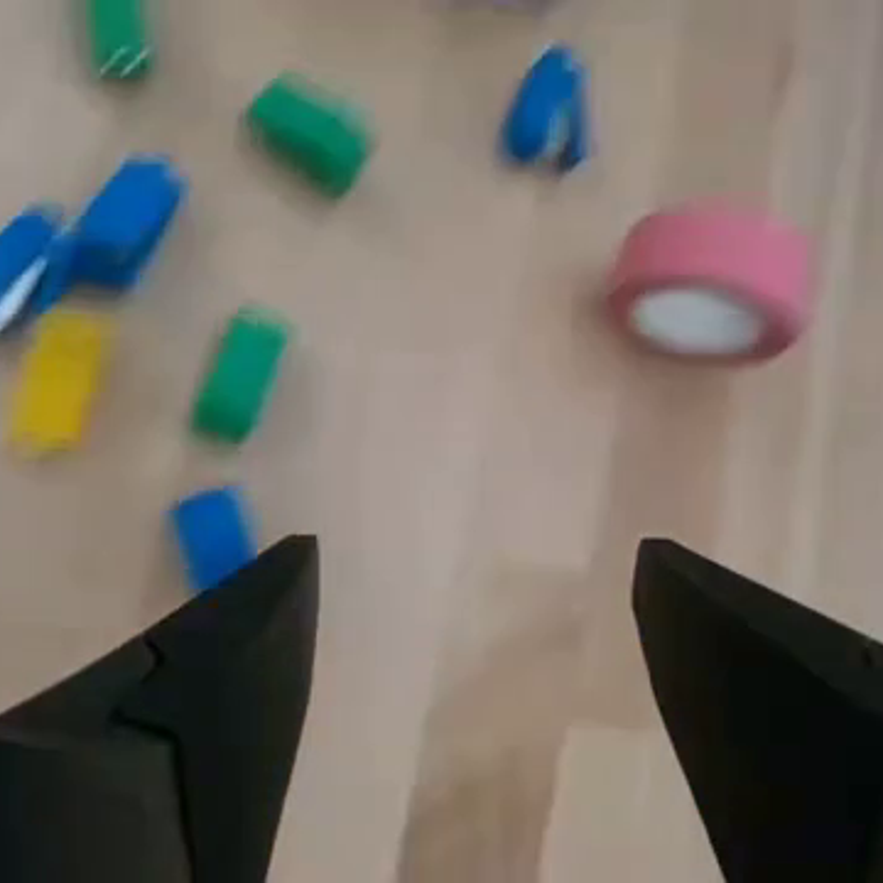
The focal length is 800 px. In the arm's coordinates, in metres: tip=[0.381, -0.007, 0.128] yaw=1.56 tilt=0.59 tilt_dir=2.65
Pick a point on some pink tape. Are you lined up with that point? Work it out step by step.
Pink tape: at (712, 278)
Going straight down, the gripper lands at: (310, 573)
Error right in the image ≈ 0.106 m
Error up in the image ≈ 0.085 m
Image right, in the arm's axes = (cos(yaw), sin(yaw)) = (cos(1.56), sin(1.56)) = (0.011, 1.000)
Image up, in the arm's axes = (-sin(yaw), cos(yaw)) = (-1.000, 0.011)
Move = error right × image right + error up × image up = 0.106 × (0.011, 1.000) + 0.085 × (-1.000, 0.011) = (-0.084, 0.107) m
New position = tip + move = (0.381, -0.007) + (-0.084, 0.107) = (0.297, 0.100) m
Length of the move = √((-0.084)² + 0.107²) = 0.136 m
Lined up (within 0.02 m)? 0.136 ≥ 0.02, so no
